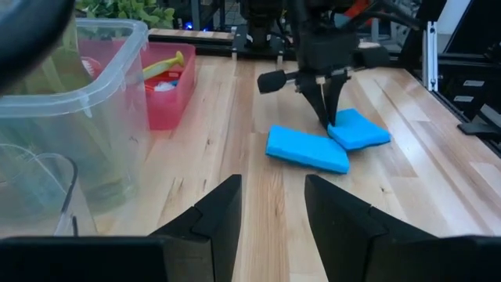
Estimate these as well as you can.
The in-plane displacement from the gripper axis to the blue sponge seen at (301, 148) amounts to 53 mm right and 63 mm down.
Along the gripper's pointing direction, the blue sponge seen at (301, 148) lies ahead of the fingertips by 210 mm.
